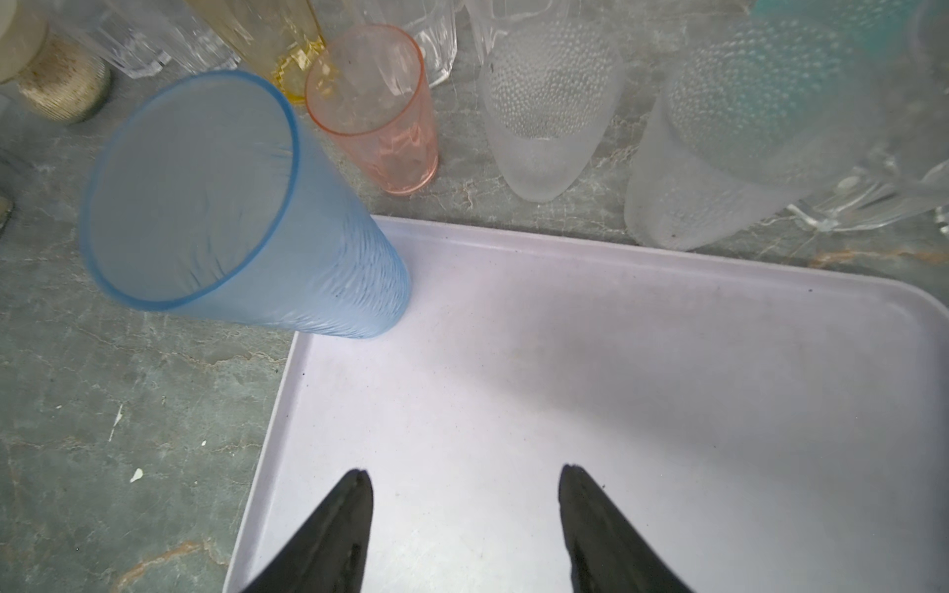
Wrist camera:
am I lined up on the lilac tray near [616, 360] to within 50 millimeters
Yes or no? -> No
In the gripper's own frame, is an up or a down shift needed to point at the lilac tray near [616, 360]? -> down
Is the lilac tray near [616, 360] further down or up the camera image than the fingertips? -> Up
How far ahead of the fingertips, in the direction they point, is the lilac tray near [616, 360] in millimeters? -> 106
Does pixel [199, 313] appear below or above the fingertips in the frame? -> Above
